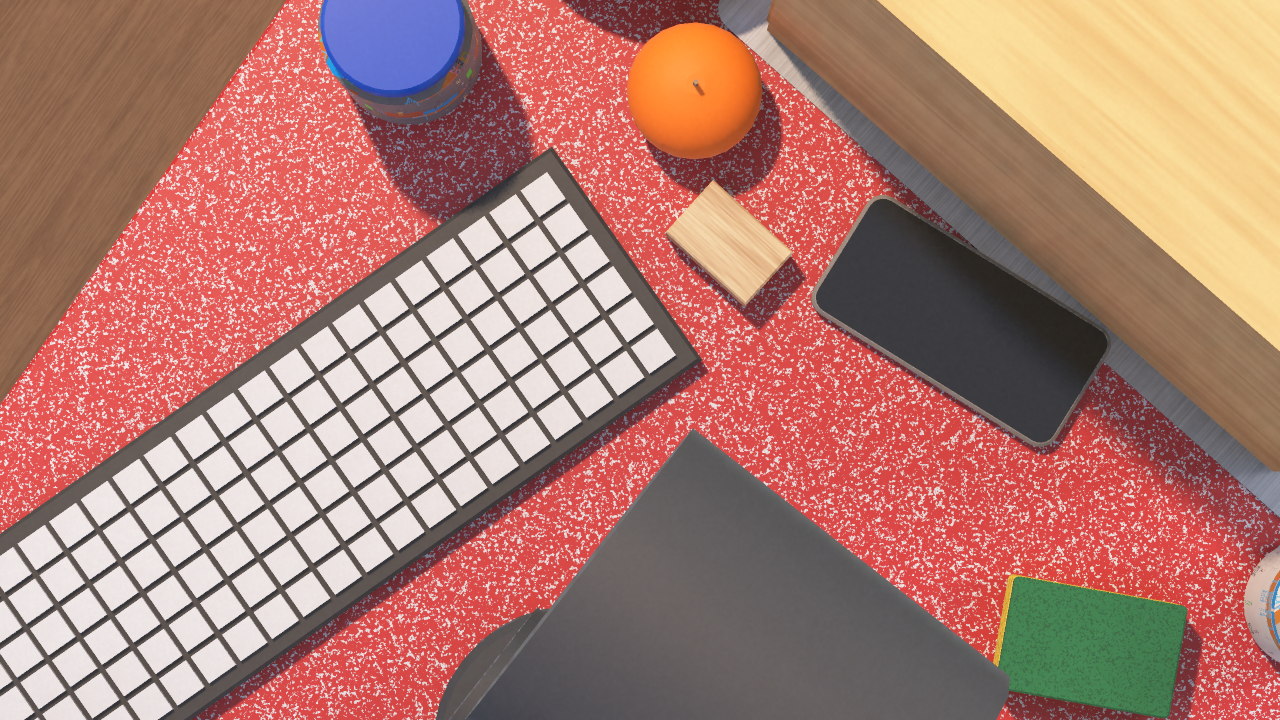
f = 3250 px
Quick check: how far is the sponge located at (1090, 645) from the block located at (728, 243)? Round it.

Just about 1 foot.

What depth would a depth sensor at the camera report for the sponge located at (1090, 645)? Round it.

5 feet from the camera.

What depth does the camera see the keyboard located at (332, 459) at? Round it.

Roughly 5 feet from the viewpoint.

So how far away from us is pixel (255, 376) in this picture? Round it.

Approximately 5 feet.

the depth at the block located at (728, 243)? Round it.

The camera is 5 feet from the block located at (728, 243).

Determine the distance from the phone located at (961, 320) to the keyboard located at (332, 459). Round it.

Straight line: 1 foot.

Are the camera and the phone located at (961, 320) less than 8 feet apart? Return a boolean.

True

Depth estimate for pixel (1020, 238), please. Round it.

Approximately 5 feet.

